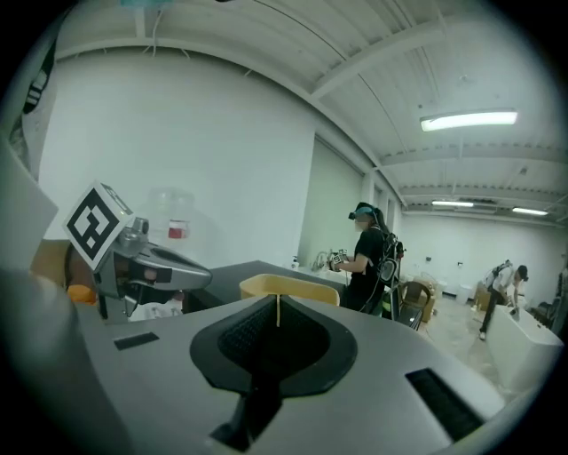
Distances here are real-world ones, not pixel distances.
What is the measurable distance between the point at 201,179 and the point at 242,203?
0.353 metres

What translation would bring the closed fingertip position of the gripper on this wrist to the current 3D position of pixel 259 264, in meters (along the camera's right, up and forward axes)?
(-0.090, -0.095, 0.429)

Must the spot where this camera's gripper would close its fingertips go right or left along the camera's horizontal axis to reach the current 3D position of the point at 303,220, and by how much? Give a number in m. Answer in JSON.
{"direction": "right", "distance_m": 0.230}

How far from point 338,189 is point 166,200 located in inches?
77.45

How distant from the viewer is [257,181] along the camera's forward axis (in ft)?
3.446

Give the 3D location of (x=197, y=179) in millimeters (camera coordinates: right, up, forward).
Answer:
(-590, 340, 803)

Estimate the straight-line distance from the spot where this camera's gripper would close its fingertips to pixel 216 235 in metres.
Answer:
0.938

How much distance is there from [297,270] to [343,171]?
163.1cm

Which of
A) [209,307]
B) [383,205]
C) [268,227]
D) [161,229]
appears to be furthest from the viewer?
[383,205]

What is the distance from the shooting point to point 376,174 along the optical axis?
7.465 feet

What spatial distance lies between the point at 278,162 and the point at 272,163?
0.058m

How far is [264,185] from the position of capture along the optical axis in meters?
1.088

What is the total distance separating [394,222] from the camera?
302.4 cm

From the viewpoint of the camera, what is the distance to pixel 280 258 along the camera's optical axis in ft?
4.086

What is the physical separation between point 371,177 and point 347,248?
1.418m

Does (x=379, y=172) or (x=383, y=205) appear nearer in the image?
(x=379, y=172)

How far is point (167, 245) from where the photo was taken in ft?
1.840

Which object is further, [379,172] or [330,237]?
[379,172]

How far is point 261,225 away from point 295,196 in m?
0.441

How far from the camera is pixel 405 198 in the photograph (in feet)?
9.828

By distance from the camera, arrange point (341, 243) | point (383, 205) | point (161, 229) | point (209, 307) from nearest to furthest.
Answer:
point (209, 307) → point (161, 229) → point (341, 243) → point (383, 205)

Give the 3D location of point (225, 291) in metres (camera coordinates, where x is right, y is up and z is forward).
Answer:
(-0.124, -0.138, 0.262)

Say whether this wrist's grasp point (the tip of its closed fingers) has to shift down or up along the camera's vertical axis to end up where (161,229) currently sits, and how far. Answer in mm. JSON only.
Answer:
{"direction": "up", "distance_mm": 46}

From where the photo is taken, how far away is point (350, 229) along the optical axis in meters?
2.121

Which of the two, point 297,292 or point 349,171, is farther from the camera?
point 349,171

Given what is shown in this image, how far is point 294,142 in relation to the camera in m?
1.208

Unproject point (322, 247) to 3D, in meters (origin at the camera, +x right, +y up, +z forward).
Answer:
(0.526, -0.255, 1.739)
